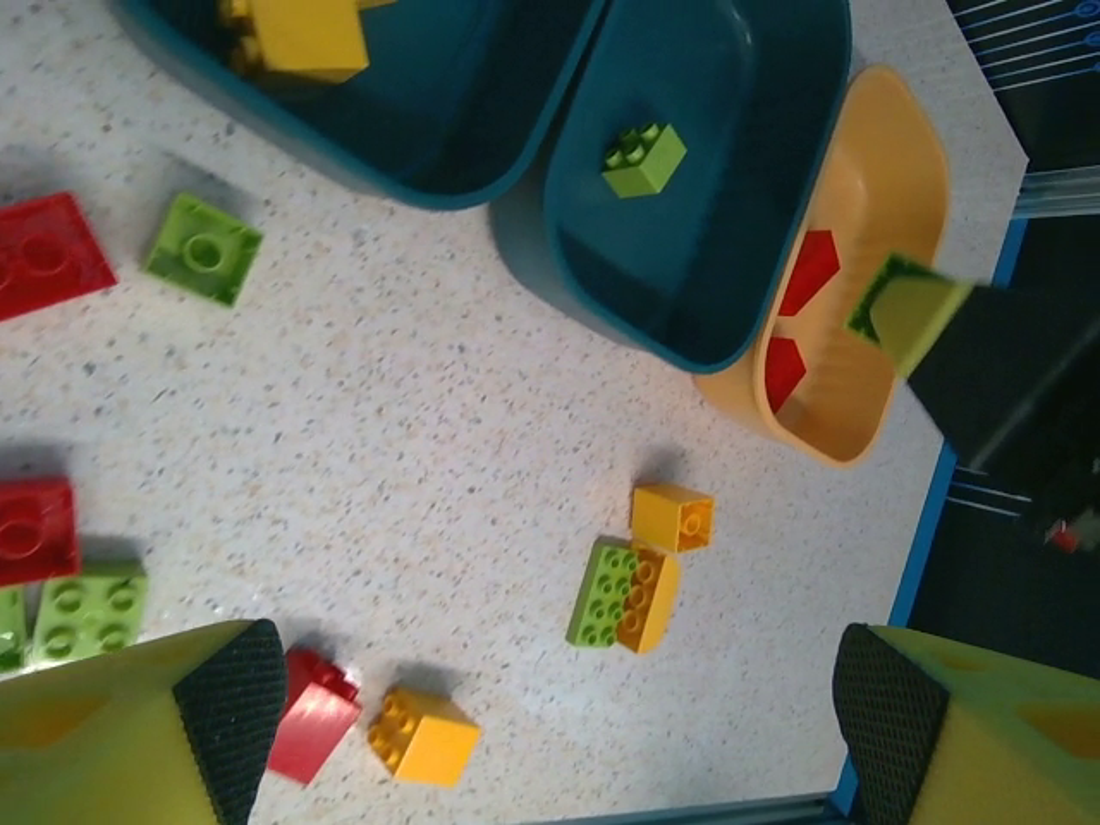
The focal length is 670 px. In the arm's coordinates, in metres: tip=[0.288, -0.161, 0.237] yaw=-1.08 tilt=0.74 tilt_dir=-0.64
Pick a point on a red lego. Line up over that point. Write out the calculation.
Red lego: pixel (52, 256)
Spot straight below the gripper: (201, 418)
Gap right in the image ~ -0.044 m
Gap up in the image ~ 0.062 m
Image right, in the arm's axes = (cos(yaw), sin(yaw)) = (cos(-1.08), sin(-1.08)) = (0.471, -0.882)
Image up, in the arm's axes = (-sin(yaw), cos(yaw)) = (0.882, 0.471)
Move = gap right * image right + gap up * image up = -0.044 * (0.471, -0.882) + 0.062 * (0.882, 0.471) = (0.034, 0.068) m
Goal = tip + move = (0.288, -0.161) + (0.034, 0.068) = (0.322, -0.093) m
Length of the move = sqrt(0.034**2 + 0.068**2) = 0.076 m
Lined up to begin with (within 0.02 m)? 0.076 >= 0.02, so no
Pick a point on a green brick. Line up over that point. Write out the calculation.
Green brick: pixel (203, 250)
Spot straight below the gripper: (201, 418)
Gap right in the image ~ 0.002 m
Gap up in the image ~ 0.065 m
Image right, in the arm's axes = (cos(yaw), sin(yaw)) = (cos(-1.08), sin(-1.08)) = (0.471, -0.882)
Image up, in the arm's axes = (-sin(yaw), cos(yaw)) = (0.882, 0.471)
Move = gap right * image right + gap up * image up = 0.002 * (0.471, -0.882) + 0.065 * (0.882, 0.471) = (0.058, 0.029) m
Goal = tip + move = (0.288, -0.161) + (0.058, 0.029) = (0.346, -0.132) m
Length of the move = sqrt(0.058**2 + 0.029**2) = 0.065 m
Lined up to begin with (within 0.02 m)? 0.065 >= 0.02, so no
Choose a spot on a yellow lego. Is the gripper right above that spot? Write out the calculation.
Yellow lego: pixel (421, 738)
Spot straight below the gripper: (201, 418)
Gap right in the image ~ 0.076 m
Gap up in the image ~ -0.160 m
Image right, in the arm's axes = (cos(yaw), sin(yaw)) = (cos(-1.08), sin(-1.08)) = (0.471, -0.882)
Image up, in the arm's axes = (-sin(yaw), cos(yaw)) = (0.882, 0.471)
Move = gap right * image right + gap up * image up = 0.076 * (0.471, -0.882) + (-0.160) * (0.882, 0.471) = (-0.105, -0.142) m
Goal = tip + move = (0.288, -0.161) + (-0.105, -0.142) = (0.183, -0.303) m
Length of the move = sqrt((-0.105)**2 + (-0.142)**2) = 0.177 m
Lined up (within 0.02 m)? 0.177 >= 0.02, so no
